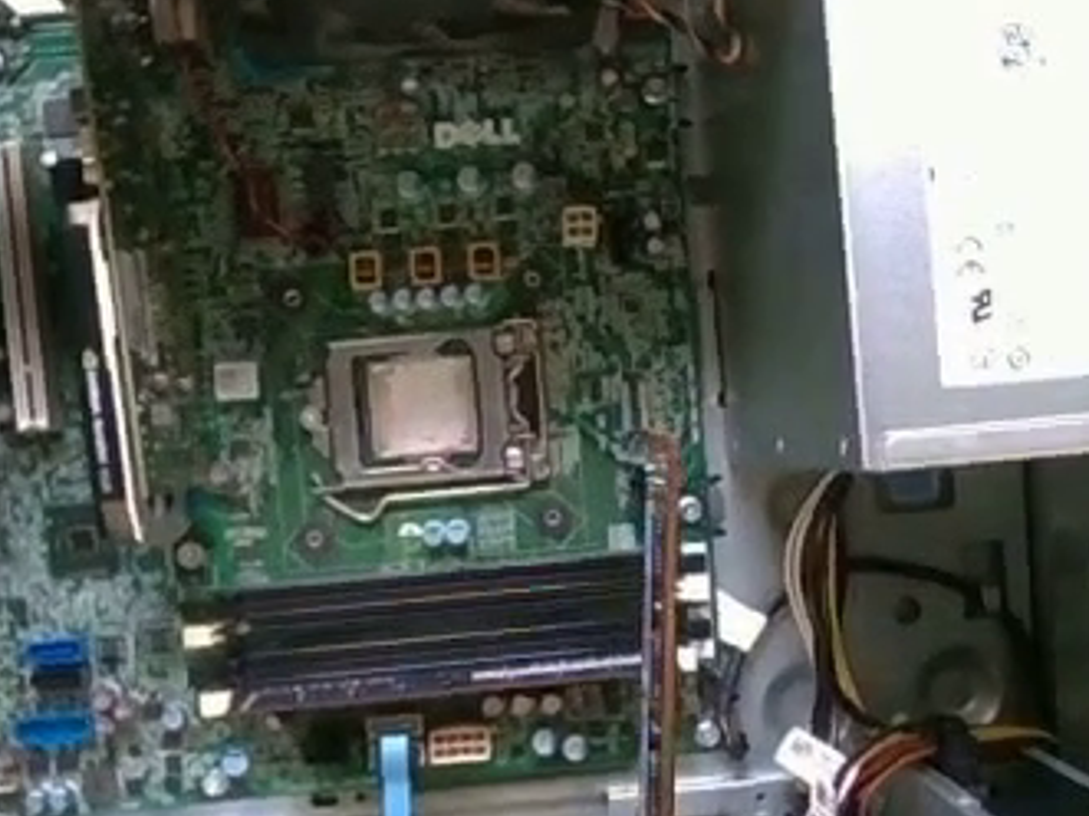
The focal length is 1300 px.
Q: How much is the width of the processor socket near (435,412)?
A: 4.7 cm
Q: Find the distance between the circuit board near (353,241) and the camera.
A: 40.5 cm
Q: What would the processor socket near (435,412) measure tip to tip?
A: 7.1 cm
